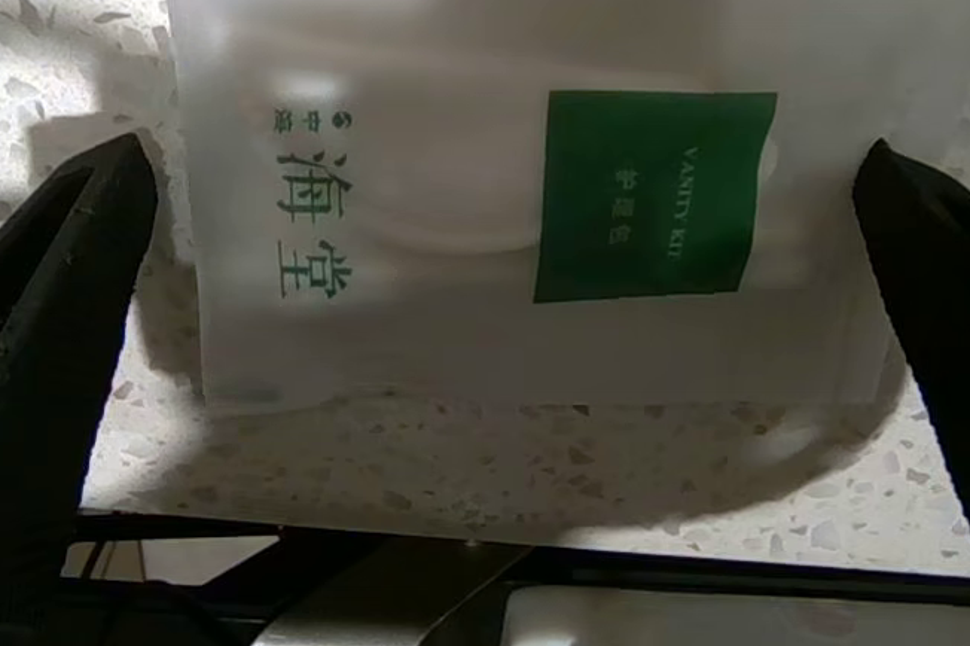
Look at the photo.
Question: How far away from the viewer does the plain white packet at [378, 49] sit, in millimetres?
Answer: 117 millimetres

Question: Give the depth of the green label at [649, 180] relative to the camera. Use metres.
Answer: 0.124 metres

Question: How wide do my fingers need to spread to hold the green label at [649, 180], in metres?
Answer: 0.028 metres

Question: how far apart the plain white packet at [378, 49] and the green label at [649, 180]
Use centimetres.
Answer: 3.8 centimetres

